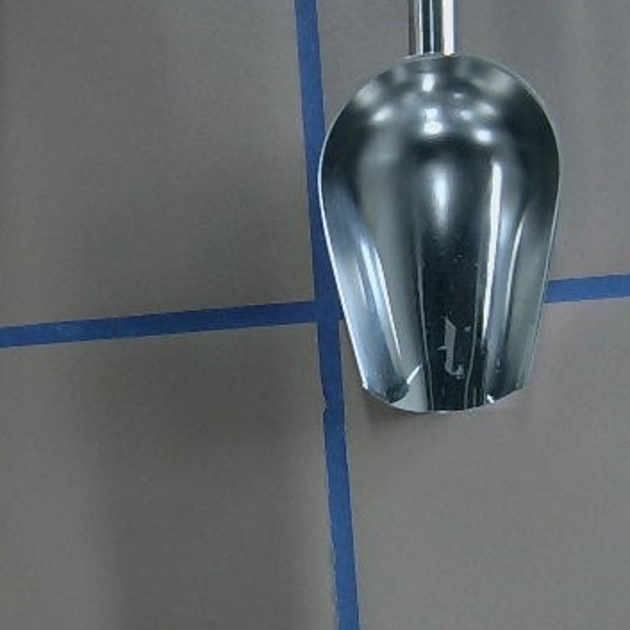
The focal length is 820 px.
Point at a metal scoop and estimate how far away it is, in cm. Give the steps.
Location: (439, 168)
Edge pixels: (320, 165), (557, 165)
Size in pixels = 557 - 320 = 237 px
True size ~ 9.5 cm
Distance = focal length * true size / size in pixels = 820 * 9.5 / 237 = 32.9 cm
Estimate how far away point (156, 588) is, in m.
0.380
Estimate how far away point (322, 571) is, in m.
0.372
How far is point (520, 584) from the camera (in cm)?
36.2
